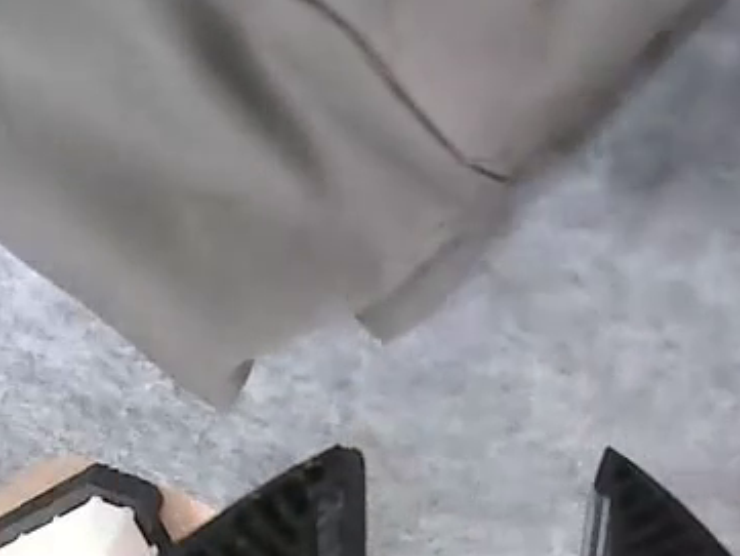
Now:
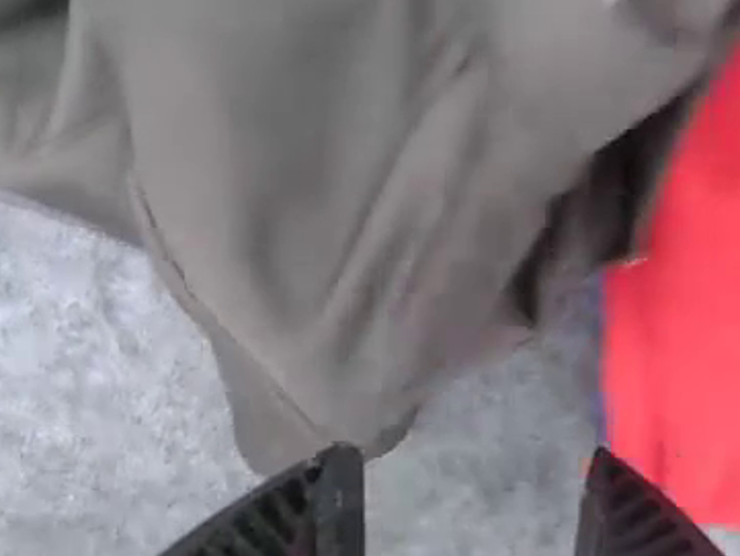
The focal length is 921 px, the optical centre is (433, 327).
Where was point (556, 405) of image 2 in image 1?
out of view
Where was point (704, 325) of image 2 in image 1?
out of view
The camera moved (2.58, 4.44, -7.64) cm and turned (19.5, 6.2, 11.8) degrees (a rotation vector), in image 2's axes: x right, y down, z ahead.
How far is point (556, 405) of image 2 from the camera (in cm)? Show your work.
Same point in image 1: out of view, so can't triangulate
Estimated depth ≈ 23.9 cm
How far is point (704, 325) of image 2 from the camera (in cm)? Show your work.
Same point in image 1: out of view, so can't triangulate
Estimated depth ≈ 18.1 cm
